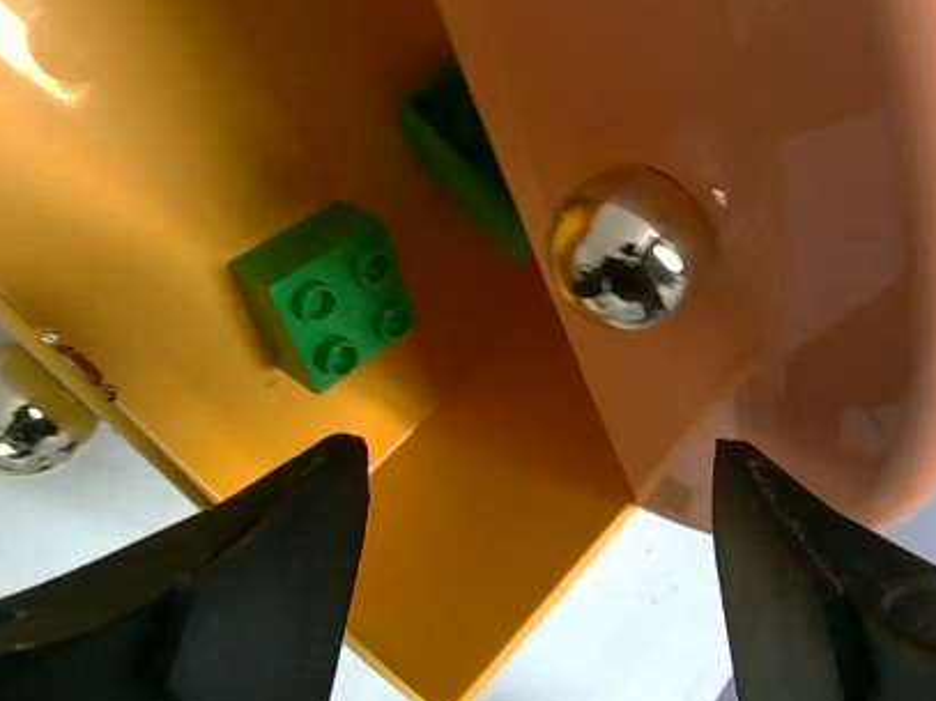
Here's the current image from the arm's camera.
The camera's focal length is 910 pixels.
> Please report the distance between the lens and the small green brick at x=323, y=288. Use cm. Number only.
20
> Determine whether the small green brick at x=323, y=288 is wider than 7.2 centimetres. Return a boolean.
false
